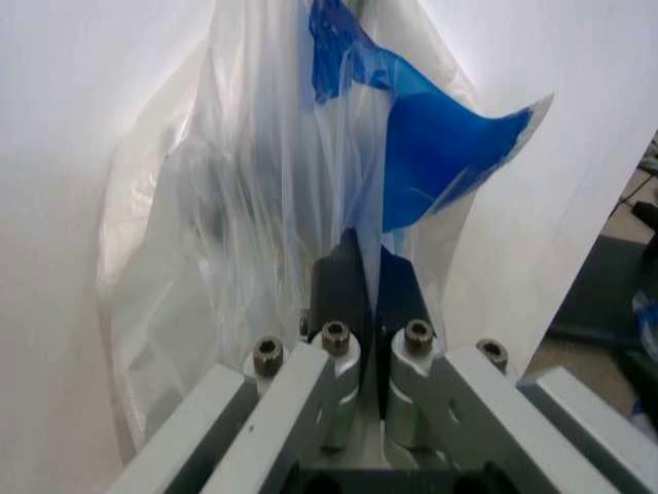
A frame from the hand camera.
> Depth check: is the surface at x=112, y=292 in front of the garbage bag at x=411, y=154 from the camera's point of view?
no
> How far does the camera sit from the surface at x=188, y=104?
21.3 centimeters
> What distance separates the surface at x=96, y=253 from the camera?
25.8 centimeters
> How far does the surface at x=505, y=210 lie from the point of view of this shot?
41.5 centimeters
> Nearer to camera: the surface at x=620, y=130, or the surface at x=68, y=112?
the surface at x=68, y=112
